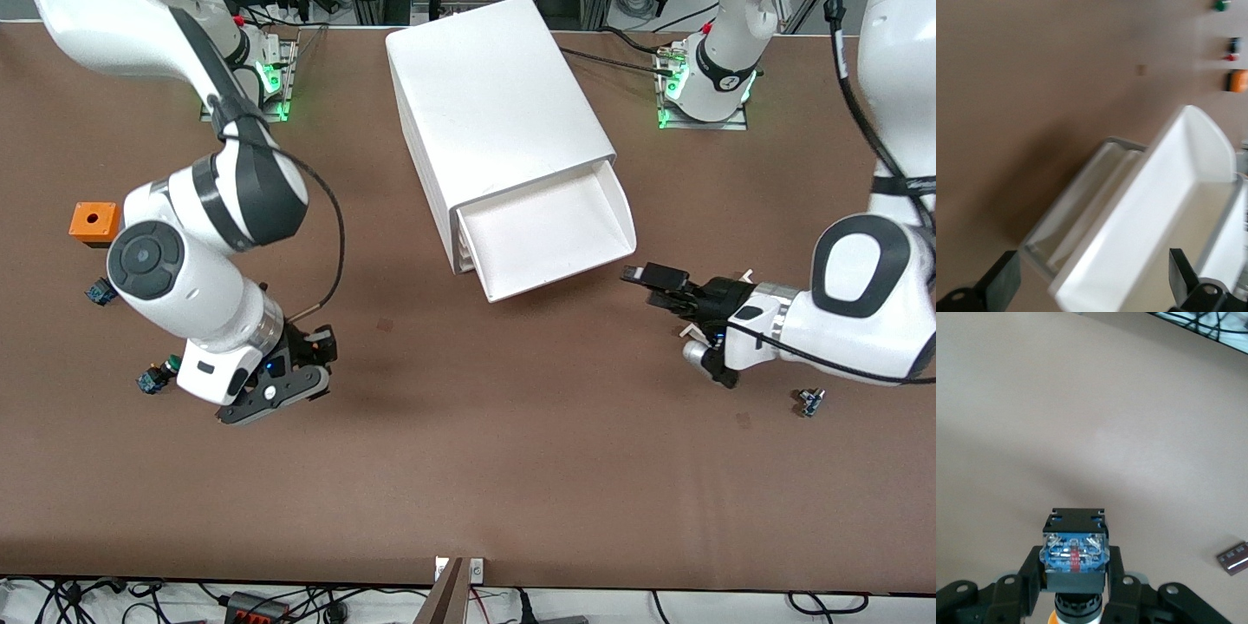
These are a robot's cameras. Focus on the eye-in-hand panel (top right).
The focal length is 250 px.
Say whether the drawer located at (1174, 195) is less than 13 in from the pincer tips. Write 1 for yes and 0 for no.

1

